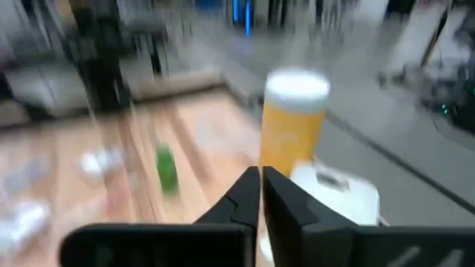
Measured along the approach axis, the fingertips are short of the small green bottle by 29.6 centimetres.
Measured left/right from the fingertips, the small green bottle sits 14.3 centimetres left.
